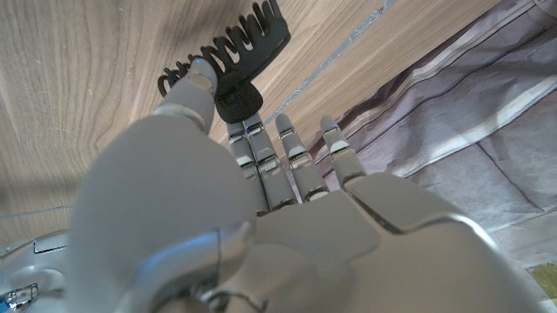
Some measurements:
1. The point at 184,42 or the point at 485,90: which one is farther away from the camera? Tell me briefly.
The point at 485,90 is farther.
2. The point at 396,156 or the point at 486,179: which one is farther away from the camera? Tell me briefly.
The point at 396,156 is farther.
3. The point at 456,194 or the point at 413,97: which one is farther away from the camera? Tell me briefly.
The point at 413,97 is farther.
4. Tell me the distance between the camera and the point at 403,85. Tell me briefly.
48.8 centimeters or so.
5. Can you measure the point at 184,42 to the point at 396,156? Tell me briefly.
Straight line: 50.7 centimeters.
